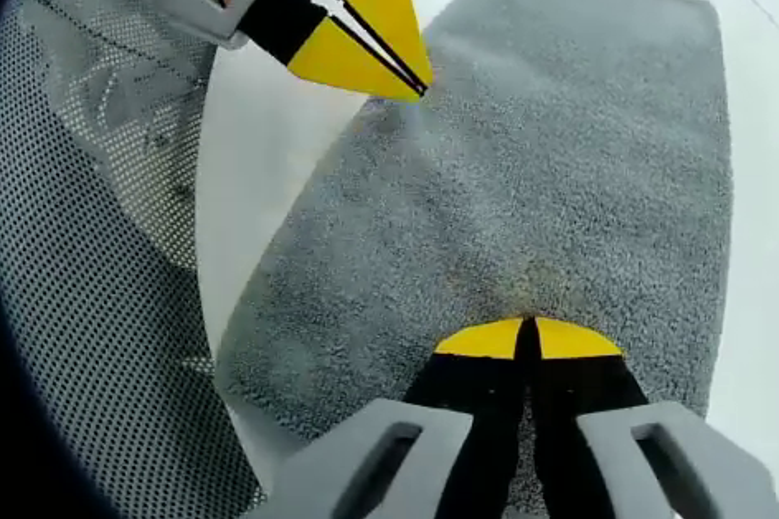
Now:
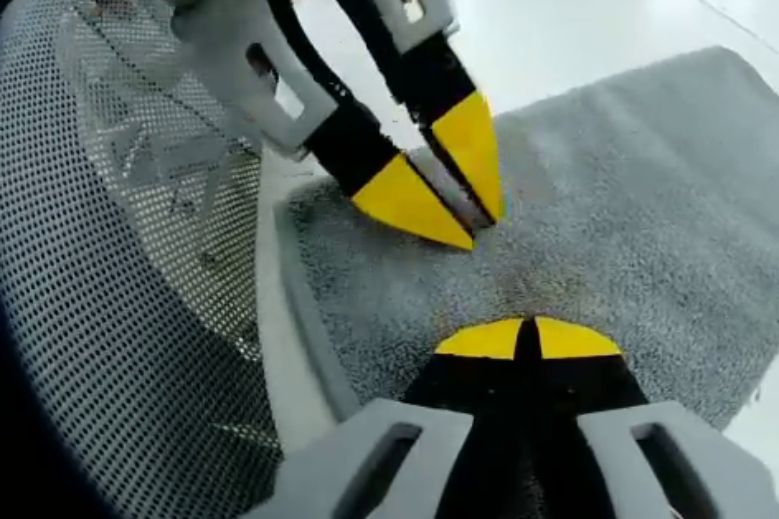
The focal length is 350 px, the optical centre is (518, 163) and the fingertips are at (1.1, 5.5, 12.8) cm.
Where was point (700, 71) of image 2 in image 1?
[667, 13]
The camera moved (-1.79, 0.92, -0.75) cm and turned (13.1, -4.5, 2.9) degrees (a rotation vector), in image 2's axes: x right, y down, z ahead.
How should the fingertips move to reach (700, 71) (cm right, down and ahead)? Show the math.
Same point in image 1: (667, 13)
Lens distortion: too large to triangulate
Estimated depth ≈ 26.5 cm
Right of the camera ≈ 15.7 cm
Down from the camera ≈ -7.9 cm
From the fingertips = (right, down, depth) - fingertips = (15.7, -7.9, 26.5) - (1.1, 5.5, 12.8) = (14.6, -13.4, 13.7) cm
Would the fingertips close on that exact spot? no
